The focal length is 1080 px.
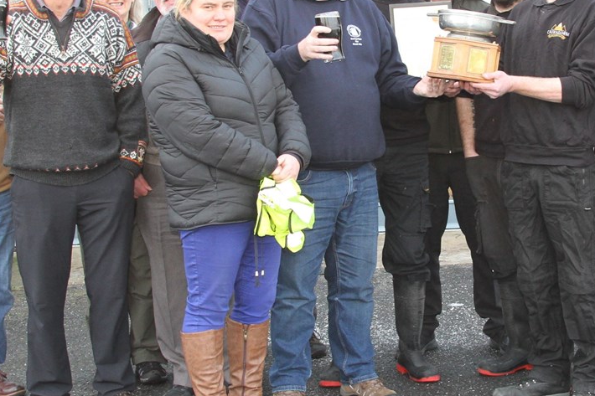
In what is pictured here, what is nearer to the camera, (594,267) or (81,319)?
(594,267)

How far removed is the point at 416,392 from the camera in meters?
4.86

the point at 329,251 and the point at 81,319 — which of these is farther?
the point at 81,319

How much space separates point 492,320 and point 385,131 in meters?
1.20

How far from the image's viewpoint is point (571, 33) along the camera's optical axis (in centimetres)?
423

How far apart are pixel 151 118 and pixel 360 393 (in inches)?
59.2

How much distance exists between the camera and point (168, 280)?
490 cm

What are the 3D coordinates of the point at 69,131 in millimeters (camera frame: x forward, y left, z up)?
(4380, 888, 265)

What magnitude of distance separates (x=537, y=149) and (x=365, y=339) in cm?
114

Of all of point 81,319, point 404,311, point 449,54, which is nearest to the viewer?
point 449,54

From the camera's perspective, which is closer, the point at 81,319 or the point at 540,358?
the point at 540,358

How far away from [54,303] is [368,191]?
1.36 metres

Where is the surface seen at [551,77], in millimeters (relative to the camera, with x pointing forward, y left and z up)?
(4216, -1014, 482)

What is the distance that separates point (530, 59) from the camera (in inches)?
170

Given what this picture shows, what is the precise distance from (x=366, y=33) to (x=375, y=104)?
0.31 metres

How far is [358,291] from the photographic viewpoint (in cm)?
468

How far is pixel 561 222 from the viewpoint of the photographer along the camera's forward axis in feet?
14.1

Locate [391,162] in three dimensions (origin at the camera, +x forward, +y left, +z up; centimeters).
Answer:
(480, -42, 16)

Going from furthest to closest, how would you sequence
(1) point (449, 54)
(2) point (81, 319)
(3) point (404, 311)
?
1. (2) point (81, 319)
2. (3) point (404, 311)
3. (1) point (449, 54)

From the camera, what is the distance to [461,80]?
165 inches

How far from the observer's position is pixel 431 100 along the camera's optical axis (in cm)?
463

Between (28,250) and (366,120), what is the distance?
144 cm

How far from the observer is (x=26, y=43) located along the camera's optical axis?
4.38 metres
